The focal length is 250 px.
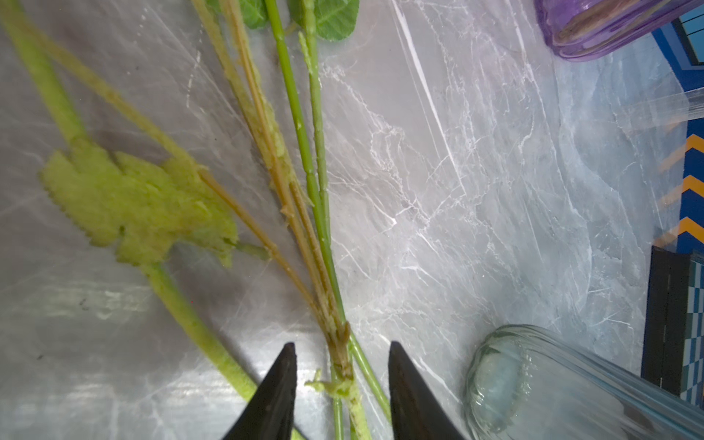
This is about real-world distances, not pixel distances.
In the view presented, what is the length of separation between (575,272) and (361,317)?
10.98 inches

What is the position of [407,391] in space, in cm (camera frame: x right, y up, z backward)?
(1.9, -4.7, -7.1)

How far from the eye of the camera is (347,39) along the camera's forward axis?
139mm

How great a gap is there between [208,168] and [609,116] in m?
0.450

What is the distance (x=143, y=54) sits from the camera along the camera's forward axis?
98mm

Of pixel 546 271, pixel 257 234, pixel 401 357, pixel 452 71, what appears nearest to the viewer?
pixel 401 357

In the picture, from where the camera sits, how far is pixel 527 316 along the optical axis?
0.757ft

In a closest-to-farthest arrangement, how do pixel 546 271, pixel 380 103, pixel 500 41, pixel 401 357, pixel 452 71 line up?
pixel 401 357 → pixel 380 103 → pixel 452 71 → pixel 500 41 → pixel 546 271

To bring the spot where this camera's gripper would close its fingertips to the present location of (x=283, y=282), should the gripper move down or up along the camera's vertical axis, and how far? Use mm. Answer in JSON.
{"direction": "up", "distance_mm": 19}

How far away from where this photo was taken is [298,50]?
0.126 m

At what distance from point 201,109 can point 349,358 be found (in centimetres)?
12.9

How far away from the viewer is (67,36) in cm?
8.8

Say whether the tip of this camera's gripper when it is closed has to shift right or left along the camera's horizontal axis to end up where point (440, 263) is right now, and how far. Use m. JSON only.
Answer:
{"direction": "right", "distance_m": 0.071}

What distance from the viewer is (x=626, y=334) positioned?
34.9 centimetres

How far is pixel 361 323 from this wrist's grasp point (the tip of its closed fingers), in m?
0.055

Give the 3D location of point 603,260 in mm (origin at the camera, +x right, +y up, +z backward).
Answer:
(327, -53, -309)

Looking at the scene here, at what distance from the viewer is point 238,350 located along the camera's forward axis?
0.116 m

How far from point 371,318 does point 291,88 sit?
0.127 meters

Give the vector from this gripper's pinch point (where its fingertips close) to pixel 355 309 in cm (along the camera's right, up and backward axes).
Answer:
(0.8, -0.1, -5.1)

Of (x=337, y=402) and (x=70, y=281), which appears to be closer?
(x=70, y=281)

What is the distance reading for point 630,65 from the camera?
0.335 meters

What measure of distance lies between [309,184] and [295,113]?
1.27 inches

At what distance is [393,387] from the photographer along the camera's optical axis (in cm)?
8.5

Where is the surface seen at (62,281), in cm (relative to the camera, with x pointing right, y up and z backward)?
(-10.1, -2.2, -8.9)

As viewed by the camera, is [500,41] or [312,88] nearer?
[312,88]

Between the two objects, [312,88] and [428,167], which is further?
[428,167]

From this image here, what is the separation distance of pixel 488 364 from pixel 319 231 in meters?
0.179
